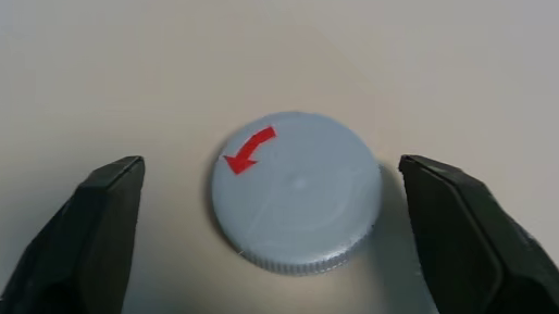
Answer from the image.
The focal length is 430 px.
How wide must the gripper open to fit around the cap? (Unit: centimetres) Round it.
5
